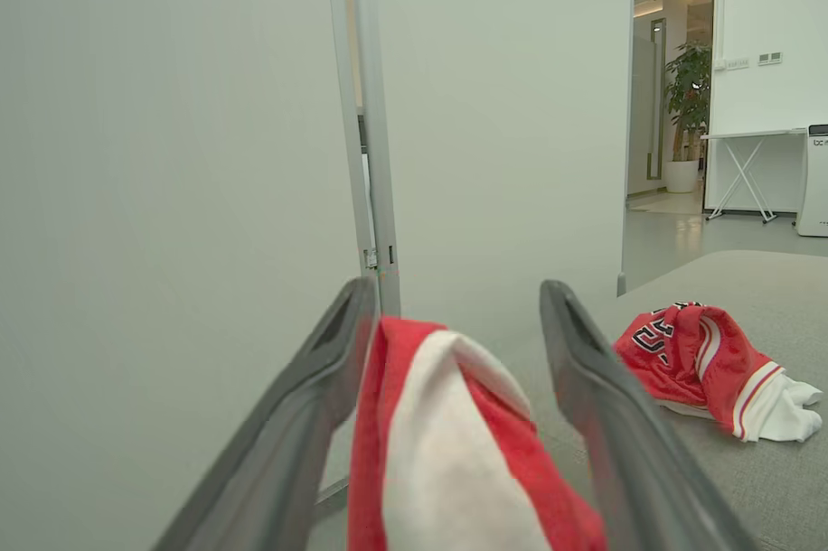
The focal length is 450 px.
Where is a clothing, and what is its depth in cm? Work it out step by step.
Pixel: (698, 366)
Endpoints: (692, 414), (750, 345)
Apparent span = sqrt((750 - 692)^2 + (414 - 345)^2) = 90 px
True span ≈ 9.3 cm
Distance = focal length * true span / apparent span = 450 * 9.3 / 90 = 46.5 cm
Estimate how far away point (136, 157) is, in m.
0.539
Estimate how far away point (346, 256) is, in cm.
76.8
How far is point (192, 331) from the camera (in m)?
0.611
